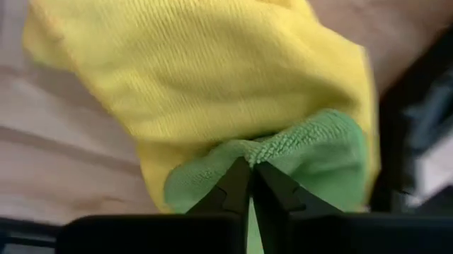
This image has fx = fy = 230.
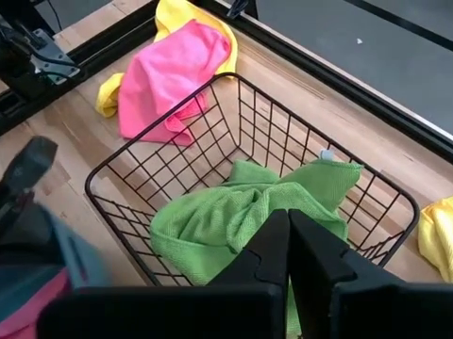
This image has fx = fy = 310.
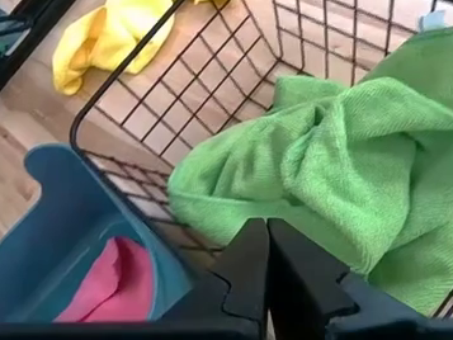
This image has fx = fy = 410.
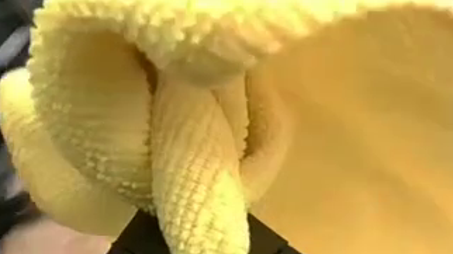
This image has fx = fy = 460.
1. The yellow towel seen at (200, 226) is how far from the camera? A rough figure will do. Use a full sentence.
From the viewpoint of this photo, the yellow towel seen at (200, 226) is 7cm away.
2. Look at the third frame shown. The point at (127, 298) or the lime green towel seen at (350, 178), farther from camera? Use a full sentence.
Measured from the camera, the farther of the point at (127, 298) and the lime green towel seen at (350, 178) is the point at (127, 298).
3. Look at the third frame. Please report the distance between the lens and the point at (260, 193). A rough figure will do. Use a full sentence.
The image puts the point at (260, 193) at a depth of 29cm.
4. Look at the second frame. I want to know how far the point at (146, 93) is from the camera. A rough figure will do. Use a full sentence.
From where the picture was taken, the point at (146, 93) is about 52cm away.
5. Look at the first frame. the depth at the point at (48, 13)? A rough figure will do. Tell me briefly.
The camera is separated from the point at (48, 13) by 9cm.
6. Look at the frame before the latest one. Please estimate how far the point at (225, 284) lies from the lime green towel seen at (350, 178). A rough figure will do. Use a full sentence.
A straight line from the point at (225, 284) to the lime green towel seen at (350, 178) would be 20cm long.
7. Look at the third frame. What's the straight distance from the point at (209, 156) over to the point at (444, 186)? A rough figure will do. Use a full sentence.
The distance separating the point at (209, 156) and the point at (444, 186) is roughly 17cm.
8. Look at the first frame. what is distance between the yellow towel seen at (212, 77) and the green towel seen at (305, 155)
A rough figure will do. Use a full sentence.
The green towel seen at (305, 155) lies at a distance from the yellow towel seen at (212, 77) of about 6cm.
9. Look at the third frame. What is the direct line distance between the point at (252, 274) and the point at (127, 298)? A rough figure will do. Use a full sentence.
The point at (127, 298) lies at a distance from the point at (252, 274) of about 31cm.
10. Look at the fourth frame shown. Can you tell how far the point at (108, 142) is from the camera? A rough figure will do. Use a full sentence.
The point at (108, 142) has a depth from the camera of 9cm.
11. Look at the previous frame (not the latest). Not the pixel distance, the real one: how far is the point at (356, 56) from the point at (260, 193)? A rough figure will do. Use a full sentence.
Measured point to point, the point at (356, 56) and the point at (260, 193) are 19cm apart.
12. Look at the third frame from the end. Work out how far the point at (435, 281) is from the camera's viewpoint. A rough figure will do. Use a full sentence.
In camera coordinates, the point at (435, 281) has a depth of 33cm.
